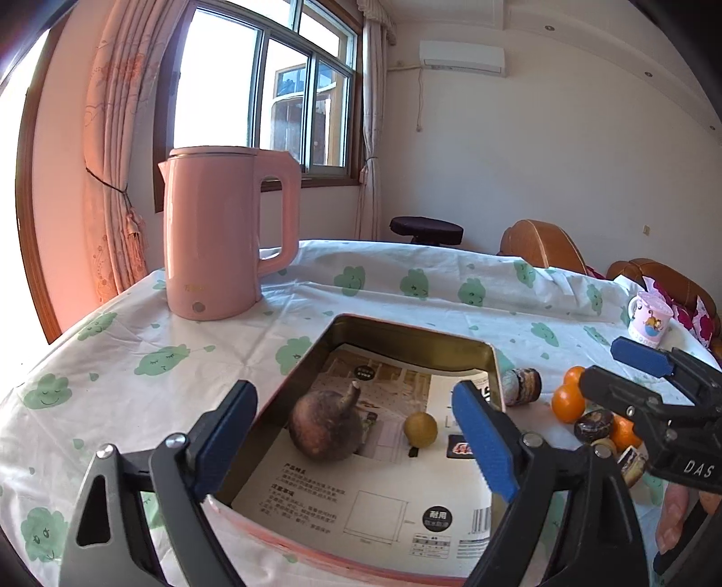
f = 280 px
**So how far away from us is the point at 351,201 in this picture, in meters?**
2.186 m

**Guess how far the point at 564,158 is from the lens. (in meters)**
1.640 m

**Which of the point at 349,321 or the point at 510,172 is the shorter distance from the camera?**
the point at 349,321

**What's the z-distance of the point at 129,336 from the camera, in meters?**
0.246 m

**Depth estimate for the point at 194,419, please. (in meters)**
0.181 m

**Report the depth value at the point at 450,330. (in meters)**
0.324 m

